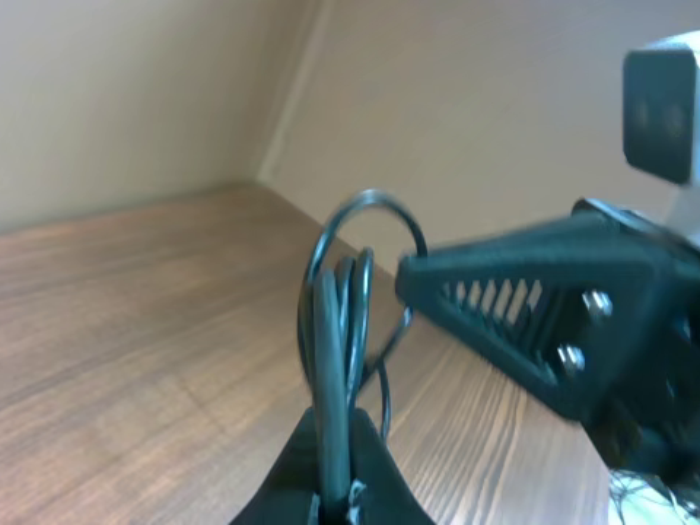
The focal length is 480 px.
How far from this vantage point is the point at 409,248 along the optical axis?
86.5 centimetres

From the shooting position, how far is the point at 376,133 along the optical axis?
2.766ft

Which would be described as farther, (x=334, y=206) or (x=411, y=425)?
(x=334, y=206)

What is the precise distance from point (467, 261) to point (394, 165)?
2.303 feet

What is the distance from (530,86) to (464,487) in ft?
1.840

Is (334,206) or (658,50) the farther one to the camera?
(334,206)

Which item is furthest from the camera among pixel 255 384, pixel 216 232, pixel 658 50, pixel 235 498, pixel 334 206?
pixel 334 206

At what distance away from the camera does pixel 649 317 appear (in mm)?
154

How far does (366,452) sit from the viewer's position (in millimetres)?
72

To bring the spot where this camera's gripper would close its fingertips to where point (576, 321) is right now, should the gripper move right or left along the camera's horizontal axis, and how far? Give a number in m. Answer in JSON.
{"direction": "right", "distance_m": 0.082}

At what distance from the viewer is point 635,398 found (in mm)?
158

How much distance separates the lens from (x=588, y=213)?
0.594 feet

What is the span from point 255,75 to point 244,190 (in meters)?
0.226

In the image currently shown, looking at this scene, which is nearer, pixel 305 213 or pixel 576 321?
pixel 576 321

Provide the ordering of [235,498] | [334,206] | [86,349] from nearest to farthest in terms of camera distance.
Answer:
1. [235,498]
2. [86,349]
3. [334,206]

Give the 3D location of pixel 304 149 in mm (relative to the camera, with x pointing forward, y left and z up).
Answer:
(930, 91, 222)

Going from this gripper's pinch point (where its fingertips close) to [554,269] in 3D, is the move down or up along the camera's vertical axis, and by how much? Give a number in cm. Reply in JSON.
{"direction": "up", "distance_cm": 3.2}

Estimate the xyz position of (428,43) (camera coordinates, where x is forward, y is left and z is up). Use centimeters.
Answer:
(75.9, -12.5, 35.3)

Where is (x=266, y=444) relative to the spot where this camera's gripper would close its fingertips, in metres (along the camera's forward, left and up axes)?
(0.396, 0.085, -0.156)

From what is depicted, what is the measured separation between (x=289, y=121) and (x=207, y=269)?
0.383m

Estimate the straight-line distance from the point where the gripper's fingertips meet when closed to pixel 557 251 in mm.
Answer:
100

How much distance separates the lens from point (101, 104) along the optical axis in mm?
595

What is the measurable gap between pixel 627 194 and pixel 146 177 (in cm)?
71.4

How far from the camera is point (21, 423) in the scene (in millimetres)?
404

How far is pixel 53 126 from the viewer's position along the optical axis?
560 mm

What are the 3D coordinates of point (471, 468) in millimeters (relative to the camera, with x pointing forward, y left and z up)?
(585, -150, -255)

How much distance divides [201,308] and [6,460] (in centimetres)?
27.3
